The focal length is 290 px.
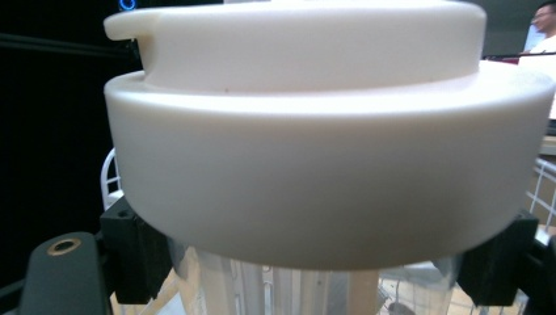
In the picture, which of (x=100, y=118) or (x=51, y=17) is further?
(x=100, y=118)

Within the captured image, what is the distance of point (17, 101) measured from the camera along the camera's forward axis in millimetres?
921

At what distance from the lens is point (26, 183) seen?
3.182 feet

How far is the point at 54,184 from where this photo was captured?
106.1cm

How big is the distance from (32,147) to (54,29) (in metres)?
0.424

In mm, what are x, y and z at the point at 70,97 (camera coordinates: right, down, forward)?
(-797, -228, 1088)

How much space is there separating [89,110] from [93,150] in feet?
0.547

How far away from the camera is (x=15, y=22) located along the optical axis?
2.921 feet

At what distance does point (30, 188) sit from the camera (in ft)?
3.227

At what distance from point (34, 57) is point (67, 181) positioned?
461 mm

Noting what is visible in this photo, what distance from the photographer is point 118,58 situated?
4.193 ft

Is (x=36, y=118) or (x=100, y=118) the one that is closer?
(x=36, y=118)

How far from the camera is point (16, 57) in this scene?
0.905 meters

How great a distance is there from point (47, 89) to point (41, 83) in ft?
0.092

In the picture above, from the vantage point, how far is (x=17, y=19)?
894 millimetres

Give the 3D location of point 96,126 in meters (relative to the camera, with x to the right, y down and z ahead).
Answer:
(-0.775, -0.131, 1.213)

